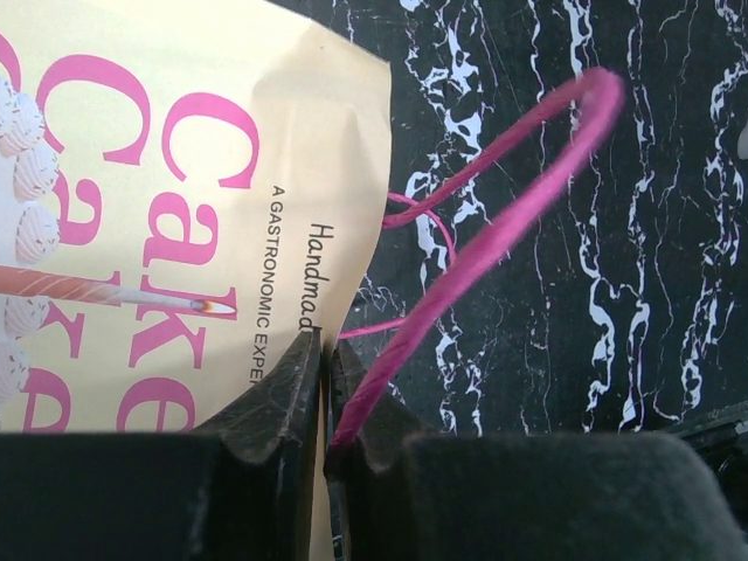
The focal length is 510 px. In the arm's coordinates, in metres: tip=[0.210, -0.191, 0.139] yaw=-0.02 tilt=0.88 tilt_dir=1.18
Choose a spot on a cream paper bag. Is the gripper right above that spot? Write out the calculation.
Cream paper bag: at (214, 104)
Going straight down, the gripper lands at: (324, 349)
Error right in the image ≈ -0.025 m
Error up in the image ≈ 0.077 m
Image right, in the arm's axes = (cos(yaw), sin(yaw)) = (cos(-0.02), sin(-0.02)) = (1.000, -0.020)
Image up, in the arm's axes = (-sin(yaw), cos(yaw)) = (0.020, 1.000)
Move = error right × image right + error up × image up = -0.025 × (1.000, -0.020) + 0.077 × (0.020, 1.000) = (-0.023, 0.077) m
Target = tip + move = (0.210, -0.191) + (-0.023, 0.077) = (0.187, -0.114) m
Distance to move = √((-0.023)² + 0.077²) = 0.080 m
Lined up (within 0.02 m)? 0.080 ≥ 0.02, so no
